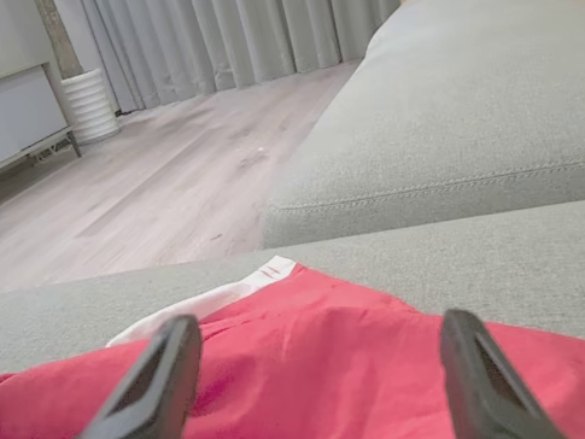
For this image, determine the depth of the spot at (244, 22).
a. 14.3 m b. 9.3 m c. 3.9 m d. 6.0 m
c. 3.9 m

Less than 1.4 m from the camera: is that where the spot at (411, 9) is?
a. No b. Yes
a. No

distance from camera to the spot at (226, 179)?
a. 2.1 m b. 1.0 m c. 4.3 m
a. 2.1 m

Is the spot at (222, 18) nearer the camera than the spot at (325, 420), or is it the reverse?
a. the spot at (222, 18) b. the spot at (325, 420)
b. the spot at (325, 420)

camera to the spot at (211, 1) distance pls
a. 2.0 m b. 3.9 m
b. 3.9 m

